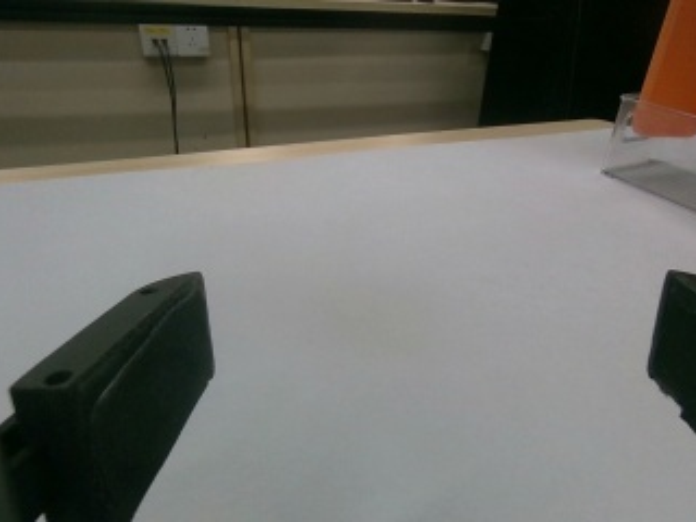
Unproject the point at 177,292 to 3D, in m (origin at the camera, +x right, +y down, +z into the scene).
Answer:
(-0.030, 0.006, 0.085)

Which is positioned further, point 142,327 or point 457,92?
point 457,92

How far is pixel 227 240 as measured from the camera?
1.025 feet

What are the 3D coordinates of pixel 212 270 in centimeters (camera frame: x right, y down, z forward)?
(-7.9, 0.6, 28.3)

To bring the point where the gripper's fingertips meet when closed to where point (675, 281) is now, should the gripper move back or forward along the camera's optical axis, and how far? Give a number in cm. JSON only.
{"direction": "back", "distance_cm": 3.1}

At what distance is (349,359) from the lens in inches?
8.69

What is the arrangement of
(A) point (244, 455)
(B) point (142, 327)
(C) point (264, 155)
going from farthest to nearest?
1. (C) point (264, 155)
2. (A) point (244, 455)
3. (B) point (142, 327)

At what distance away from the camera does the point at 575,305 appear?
26.0 centimetres

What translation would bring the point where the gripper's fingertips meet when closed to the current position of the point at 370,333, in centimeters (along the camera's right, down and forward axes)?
(-0.6, 2.9, 12.4)

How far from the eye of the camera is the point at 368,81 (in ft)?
5.388

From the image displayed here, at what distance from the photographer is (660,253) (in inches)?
12.31

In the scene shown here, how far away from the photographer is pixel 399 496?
164mm

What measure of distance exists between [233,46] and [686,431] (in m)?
1.477

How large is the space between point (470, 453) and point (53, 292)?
0.749ft

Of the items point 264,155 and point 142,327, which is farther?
point 264,155

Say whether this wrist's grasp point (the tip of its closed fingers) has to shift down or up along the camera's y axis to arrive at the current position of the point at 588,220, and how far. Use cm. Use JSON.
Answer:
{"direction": "up", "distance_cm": 3.9}

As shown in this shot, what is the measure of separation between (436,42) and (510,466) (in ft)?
5.771

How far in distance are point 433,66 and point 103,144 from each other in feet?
3.718

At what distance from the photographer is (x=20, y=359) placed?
219 mm

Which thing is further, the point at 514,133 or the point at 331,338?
the point at 514,133

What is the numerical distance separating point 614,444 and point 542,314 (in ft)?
0.277

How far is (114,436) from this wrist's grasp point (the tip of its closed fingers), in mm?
70

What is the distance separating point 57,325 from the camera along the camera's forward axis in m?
0.239

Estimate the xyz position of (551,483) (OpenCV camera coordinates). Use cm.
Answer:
(7.4, 8.2, 16.7)

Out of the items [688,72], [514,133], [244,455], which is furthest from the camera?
[514,133]

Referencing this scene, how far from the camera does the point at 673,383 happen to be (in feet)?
0.272

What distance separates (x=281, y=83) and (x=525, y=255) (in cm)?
137.1
